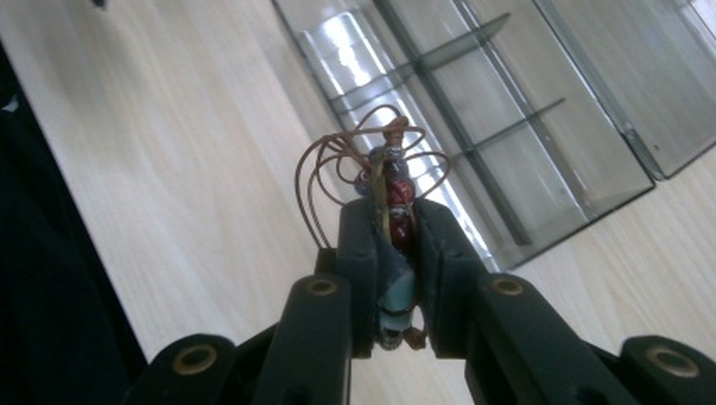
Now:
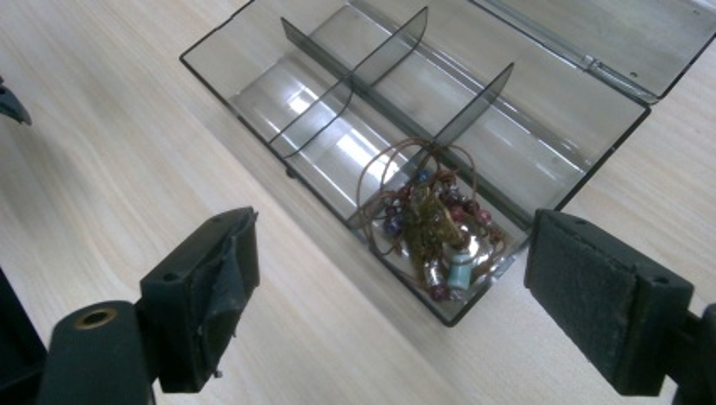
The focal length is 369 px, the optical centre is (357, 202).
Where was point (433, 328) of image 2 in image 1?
hidden
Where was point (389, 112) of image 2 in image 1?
[439, 100]
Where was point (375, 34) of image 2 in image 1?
[450, 16]
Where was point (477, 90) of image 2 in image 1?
[523, 109]
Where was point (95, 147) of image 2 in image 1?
[150, 40]
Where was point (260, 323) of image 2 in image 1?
[279, 252]
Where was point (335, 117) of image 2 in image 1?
[391, 89]
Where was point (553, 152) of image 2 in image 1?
[562, 183]
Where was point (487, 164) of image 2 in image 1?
[506, 176]
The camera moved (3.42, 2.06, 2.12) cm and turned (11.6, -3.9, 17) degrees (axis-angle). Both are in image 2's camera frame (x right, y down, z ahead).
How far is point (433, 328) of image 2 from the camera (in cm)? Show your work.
In image 1: hidden, so can't triangulate
Estimated depth ≈ 17.3 cm
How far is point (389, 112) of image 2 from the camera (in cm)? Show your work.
In image 1: (439, 100)
Lens distortion: small
With the camera's turn undone = (439, 100) rotated by (-11.6, 3.9, -17) degrees = (440, 153)
Shift in x = 440 - 389 = 51 px
Pixels from centre = 440 - 357 = 83 px
Depth = (focal length * move right - pixels from centre * move ahead) / shift = (369 * 3.42 - 83 * 2.12) / 51 = (1261.98 - 175.96) / 51 = 1086.02 / 51 = 21.3 cm
